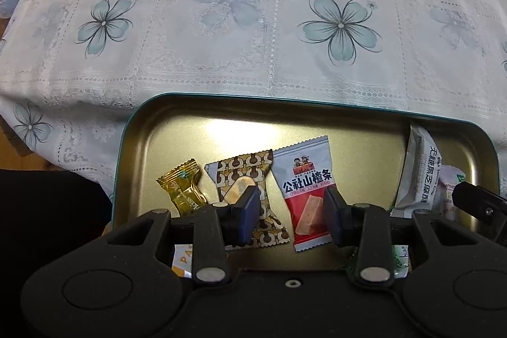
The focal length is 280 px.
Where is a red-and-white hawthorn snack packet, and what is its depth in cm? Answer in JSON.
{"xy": [302, 168], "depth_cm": 20.6}
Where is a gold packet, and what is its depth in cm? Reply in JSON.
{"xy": [180, 181], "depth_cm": 19.0}
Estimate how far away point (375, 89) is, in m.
0.241
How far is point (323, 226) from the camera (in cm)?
19.7
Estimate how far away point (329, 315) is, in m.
0.048
